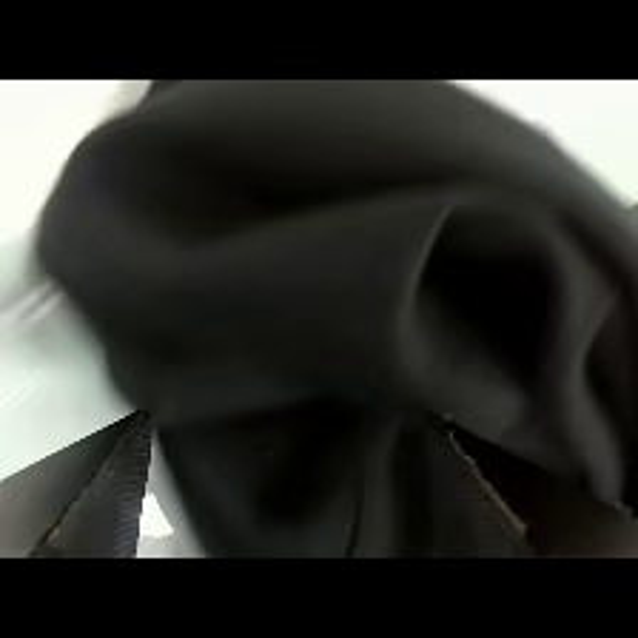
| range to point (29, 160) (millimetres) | 173 |
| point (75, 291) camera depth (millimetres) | 182 |
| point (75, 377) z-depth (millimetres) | 191 |
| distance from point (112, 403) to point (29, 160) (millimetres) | 70 |
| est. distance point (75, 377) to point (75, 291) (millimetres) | 25 |
